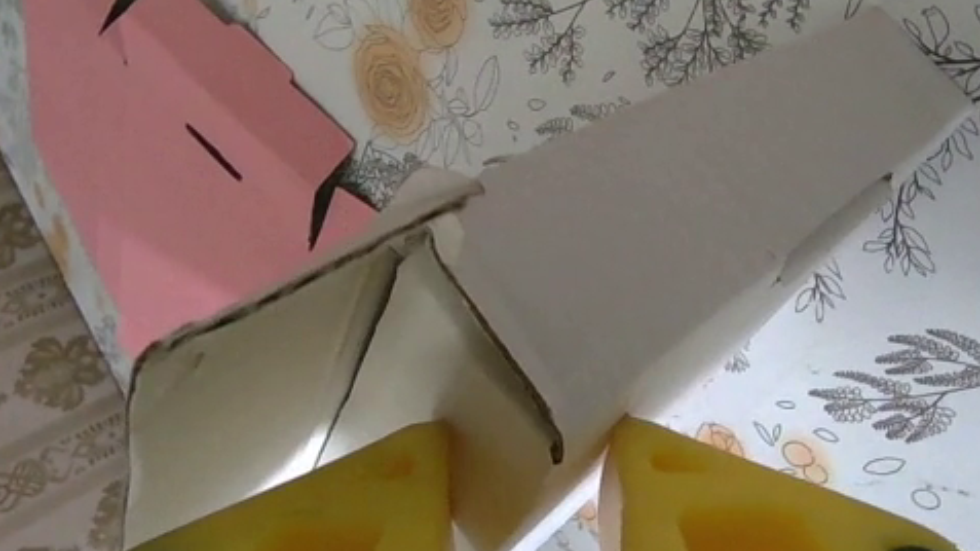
Q: In the picture, does the pink card sit to the left or to the right of the jaws of the gripper?
A: left
Q: The paper box at pixel (549, 297) is where the pink card has to end up. Which way does it move, left or right?
A: right
Q: Is the gripper's fingertip position short of the pink card after moving 500 mm forward? True or false?
A: false
Q: Regarding the picture, is the paper box at pixel (549, 297) down or up from the pink card?
A: down
Q: Would you say the paper box at pixel (549, 297) is closer to the viewer than the pink card, or farther from the viewer?
A: closer
